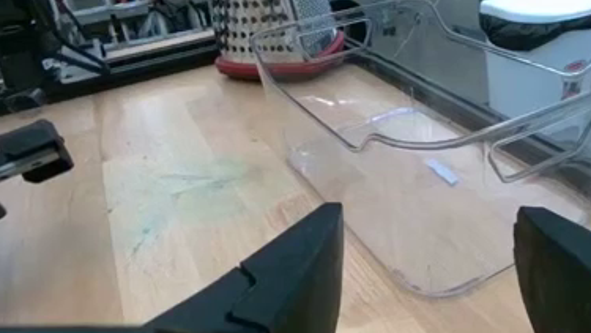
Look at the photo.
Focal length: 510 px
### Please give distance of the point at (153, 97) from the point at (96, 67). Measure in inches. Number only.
4.0

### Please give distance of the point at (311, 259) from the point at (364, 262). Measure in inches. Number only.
9.9

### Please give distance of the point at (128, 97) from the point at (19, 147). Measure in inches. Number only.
12.1

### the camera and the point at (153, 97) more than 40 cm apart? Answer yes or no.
Yes.

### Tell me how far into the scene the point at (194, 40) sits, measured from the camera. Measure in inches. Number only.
29.8

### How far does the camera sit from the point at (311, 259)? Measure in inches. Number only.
3.1

